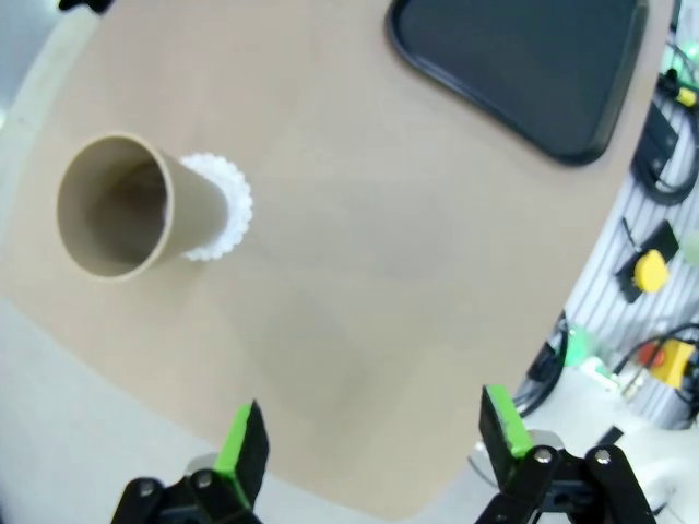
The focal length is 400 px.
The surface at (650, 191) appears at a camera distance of fifty centimetres.
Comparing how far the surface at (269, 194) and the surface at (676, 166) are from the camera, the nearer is the surface at (269, 194).
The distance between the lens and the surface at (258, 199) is thirty-five centimetres.
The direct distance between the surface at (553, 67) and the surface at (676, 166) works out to thirty-nine centimetres.
